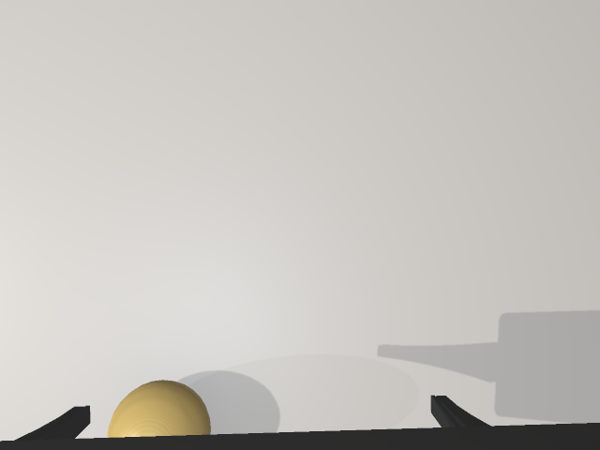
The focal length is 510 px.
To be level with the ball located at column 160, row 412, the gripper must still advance 60 millimeters.
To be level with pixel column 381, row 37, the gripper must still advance 118 millimeters.
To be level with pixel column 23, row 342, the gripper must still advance 100 millimeters.
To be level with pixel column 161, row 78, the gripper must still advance 115 millimeters.
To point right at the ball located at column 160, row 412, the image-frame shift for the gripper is down.
